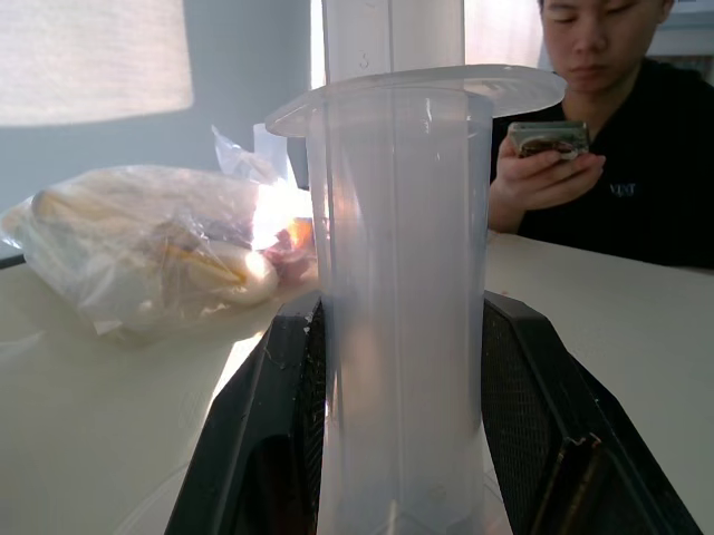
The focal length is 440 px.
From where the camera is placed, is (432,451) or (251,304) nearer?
(432,451)

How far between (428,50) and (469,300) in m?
0.049

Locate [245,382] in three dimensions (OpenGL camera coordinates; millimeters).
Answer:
(-17, -18, -70)

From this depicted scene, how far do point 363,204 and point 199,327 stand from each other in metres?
0.332

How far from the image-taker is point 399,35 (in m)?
0.082

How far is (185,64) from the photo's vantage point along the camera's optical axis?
2.505 ft

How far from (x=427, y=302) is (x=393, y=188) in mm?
23

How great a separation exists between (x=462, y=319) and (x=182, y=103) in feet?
2.730

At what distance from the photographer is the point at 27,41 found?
0.577 metres

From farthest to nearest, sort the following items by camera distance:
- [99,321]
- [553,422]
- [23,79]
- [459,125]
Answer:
1. [23,79]
2. [99,321]
3. [459,125]
4. [553,422]

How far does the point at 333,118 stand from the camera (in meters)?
0.085

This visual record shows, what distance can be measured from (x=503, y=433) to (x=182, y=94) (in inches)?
33.37

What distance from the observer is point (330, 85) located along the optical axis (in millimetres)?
85

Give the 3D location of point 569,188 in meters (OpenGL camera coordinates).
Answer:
(0.249, 0.096, -0.508)

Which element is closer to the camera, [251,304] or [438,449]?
[438,449]

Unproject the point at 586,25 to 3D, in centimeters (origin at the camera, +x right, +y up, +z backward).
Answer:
(29.7, 31.6, -55.8)

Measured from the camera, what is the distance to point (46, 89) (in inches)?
24.13

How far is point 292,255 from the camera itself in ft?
1.417

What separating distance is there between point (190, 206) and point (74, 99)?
1.241 ft

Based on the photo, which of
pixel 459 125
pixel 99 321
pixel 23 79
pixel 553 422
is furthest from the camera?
pixel 23 79

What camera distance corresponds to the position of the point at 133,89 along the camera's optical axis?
708 millimetres

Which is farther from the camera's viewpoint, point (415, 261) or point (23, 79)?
point (23, 79)

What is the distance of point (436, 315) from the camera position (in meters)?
0.085
